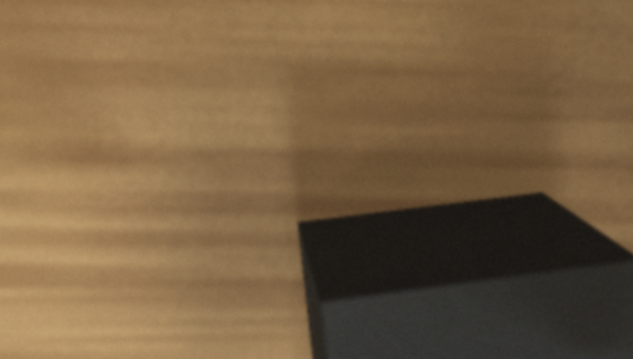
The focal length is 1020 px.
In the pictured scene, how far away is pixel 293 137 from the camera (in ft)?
0.601

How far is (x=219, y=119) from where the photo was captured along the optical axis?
18.1cm

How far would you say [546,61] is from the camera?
7.26 inches

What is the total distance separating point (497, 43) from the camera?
183mm

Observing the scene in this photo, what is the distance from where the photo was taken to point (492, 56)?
183 mm
